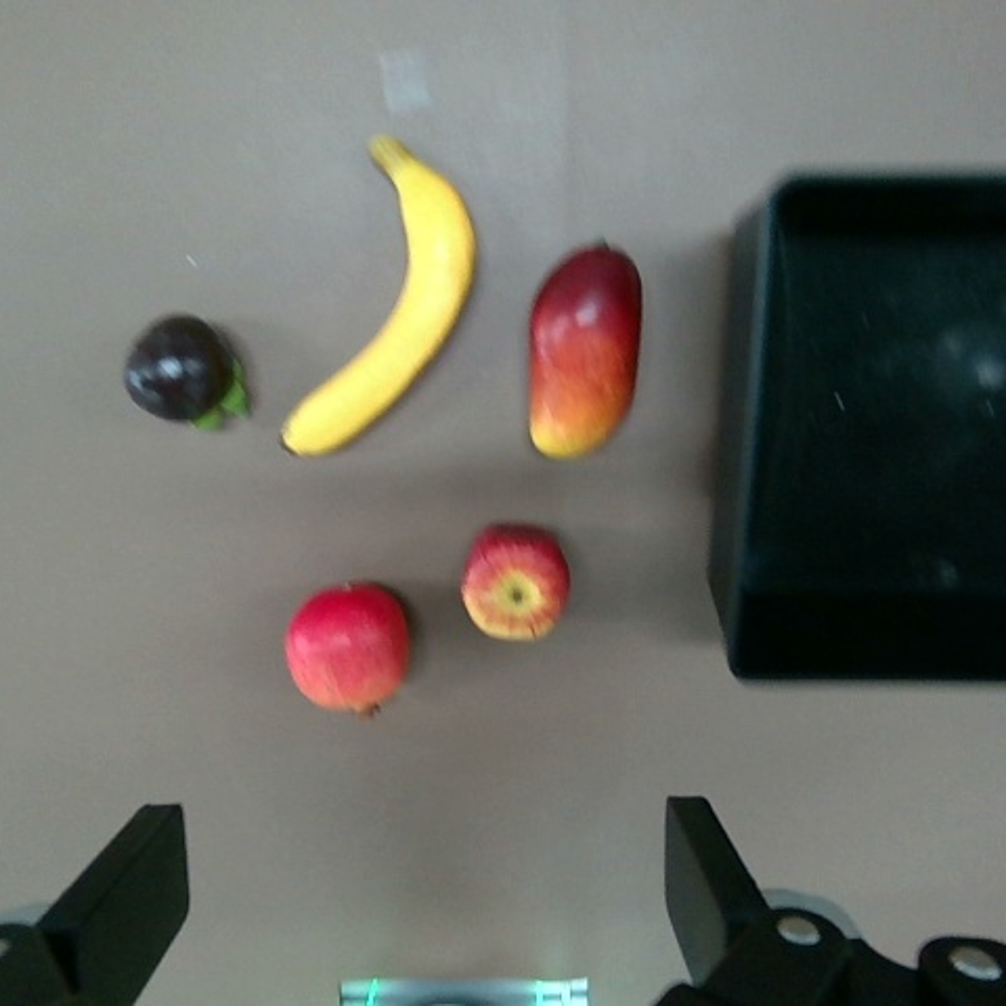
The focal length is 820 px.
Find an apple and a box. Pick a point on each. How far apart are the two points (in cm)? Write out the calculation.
Apple: at (514, 581), depth ≈ 47.7 cm
Box: at (929, 504), depth ≈ 51.8 cm
Offset across the image ≈ 27.2 cm
Depth offset = 51.8 − 47.7 = 4.1 cm
Straight-line distance = √(offset across the image² + depth offset²) = √(27.2² + 4.1²) = 27.5 cm
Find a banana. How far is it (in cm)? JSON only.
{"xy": [384, 367], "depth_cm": 46.7}
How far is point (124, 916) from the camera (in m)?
0.123
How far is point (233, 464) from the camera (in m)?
0.523
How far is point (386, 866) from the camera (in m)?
0.611
